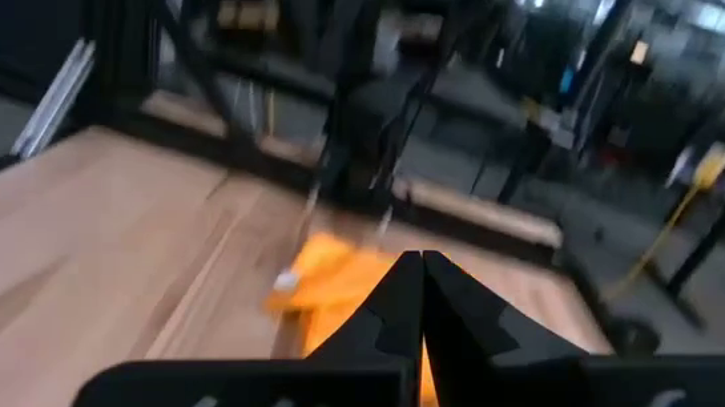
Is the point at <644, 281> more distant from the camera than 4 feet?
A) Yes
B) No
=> A
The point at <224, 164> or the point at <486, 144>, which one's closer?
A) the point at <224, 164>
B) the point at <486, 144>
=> A
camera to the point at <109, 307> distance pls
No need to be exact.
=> 1 foot
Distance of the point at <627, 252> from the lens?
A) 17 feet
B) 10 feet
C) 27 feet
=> B
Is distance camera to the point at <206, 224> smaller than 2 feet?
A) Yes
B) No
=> A
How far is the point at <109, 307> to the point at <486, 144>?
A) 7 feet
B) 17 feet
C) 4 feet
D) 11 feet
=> D
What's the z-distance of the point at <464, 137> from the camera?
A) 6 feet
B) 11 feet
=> B
